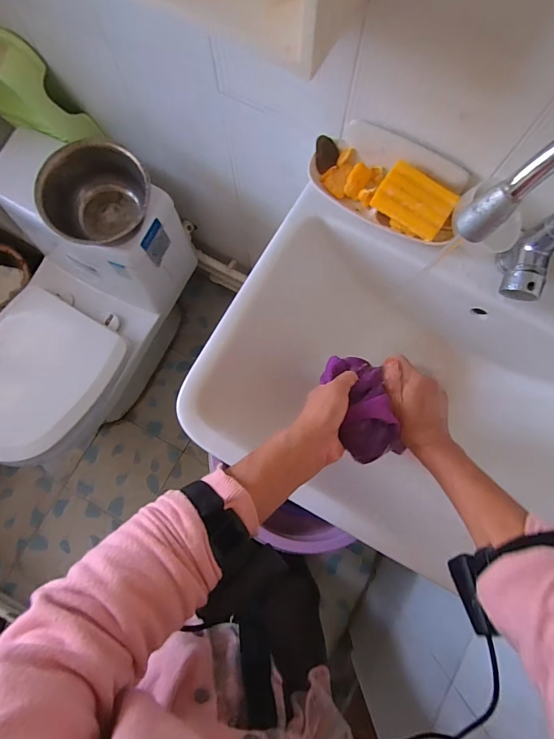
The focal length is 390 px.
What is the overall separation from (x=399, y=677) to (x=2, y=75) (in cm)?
142.6

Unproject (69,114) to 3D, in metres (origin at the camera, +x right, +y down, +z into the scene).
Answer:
(-0.427, -0.524, 0.794)

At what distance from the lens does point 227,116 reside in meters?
0.619

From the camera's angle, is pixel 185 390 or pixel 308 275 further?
pixel 308 275

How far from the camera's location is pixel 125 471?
4.406 ft

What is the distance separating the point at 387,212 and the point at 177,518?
430mm

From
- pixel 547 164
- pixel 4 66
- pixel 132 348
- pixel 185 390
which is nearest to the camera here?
pixel 547 164

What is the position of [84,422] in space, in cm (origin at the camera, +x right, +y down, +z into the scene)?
(-49.6, 13.6, 99.4)

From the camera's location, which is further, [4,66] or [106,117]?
[106,117]

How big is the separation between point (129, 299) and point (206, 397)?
60.5 centimetres

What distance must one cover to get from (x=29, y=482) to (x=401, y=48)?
60.26 inches

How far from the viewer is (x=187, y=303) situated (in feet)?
4.654

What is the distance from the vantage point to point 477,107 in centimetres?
40.7

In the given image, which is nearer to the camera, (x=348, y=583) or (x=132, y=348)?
(x=132, y=348)

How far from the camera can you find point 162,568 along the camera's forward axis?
285 millimetres

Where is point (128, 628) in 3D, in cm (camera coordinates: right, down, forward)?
(-10.1, 17.6, 26.3)

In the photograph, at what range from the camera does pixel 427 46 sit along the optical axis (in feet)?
1.276

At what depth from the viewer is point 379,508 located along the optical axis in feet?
2.199

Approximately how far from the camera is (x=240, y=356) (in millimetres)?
522

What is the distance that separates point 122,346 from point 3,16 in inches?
25.36

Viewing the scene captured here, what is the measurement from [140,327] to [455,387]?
0.772 meters

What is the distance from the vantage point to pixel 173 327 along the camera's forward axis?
4.645 ft

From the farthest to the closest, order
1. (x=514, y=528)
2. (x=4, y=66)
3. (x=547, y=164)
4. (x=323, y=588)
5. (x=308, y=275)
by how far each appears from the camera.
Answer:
(x=323, y=588) > (x=4, y=66) > (x=308, y=275) > (x=514, y=528) > (x=547, y=164)
